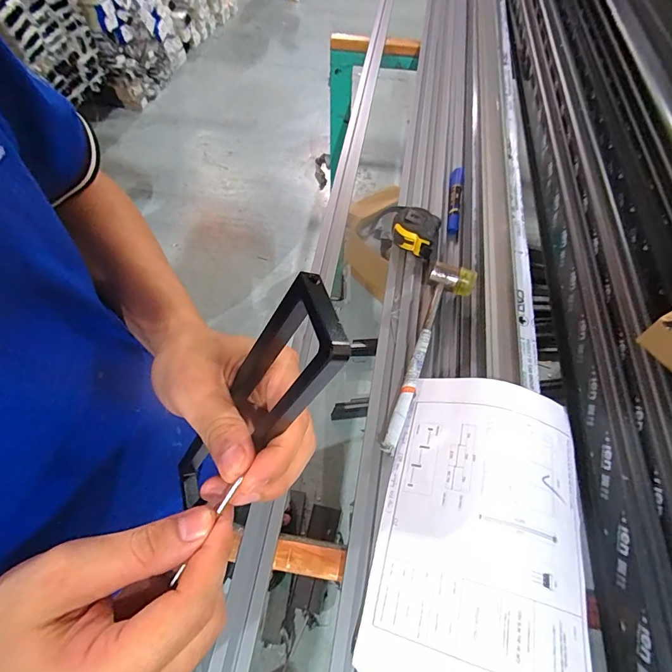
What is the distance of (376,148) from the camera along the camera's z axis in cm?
213.2

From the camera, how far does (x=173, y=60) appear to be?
215.5 centimetres

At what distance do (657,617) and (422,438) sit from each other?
24.0cm

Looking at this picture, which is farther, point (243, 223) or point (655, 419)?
point (243, 223)

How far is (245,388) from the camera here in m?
0.249

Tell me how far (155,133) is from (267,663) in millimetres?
2262

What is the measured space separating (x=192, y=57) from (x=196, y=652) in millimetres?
2789

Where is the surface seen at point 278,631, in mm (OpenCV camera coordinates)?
(-152, 782, 1053)

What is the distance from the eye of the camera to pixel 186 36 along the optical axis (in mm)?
2181

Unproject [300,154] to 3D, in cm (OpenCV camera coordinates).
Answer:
(-18.1, -91.6, 201.0)

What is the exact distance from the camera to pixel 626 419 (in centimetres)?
41.1

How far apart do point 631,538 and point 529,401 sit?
149 mm

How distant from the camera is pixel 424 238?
0.577 m

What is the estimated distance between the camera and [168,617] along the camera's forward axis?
161mm

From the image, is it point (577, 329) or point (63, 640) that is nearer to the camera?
point (63, 640)

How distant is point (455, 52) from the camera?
0.944 meters

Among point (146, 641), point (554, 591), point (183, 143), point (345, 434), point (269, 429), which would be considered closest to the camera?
point (146, 641)

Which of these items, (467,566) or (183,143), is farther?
(183,143)

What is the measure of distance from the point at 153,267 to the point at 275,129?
80.33 inches

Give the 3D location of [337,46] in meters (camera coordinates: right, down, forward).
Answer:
(0.004, -0.735, 1.010)

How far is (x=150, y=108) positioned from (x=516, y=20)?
6.014 ft

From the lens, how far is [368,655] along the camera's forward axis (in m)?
0.361

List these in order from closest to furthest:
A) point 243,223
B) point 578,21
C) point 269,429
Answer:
point 269,429 < point 578,21 < point 243,223
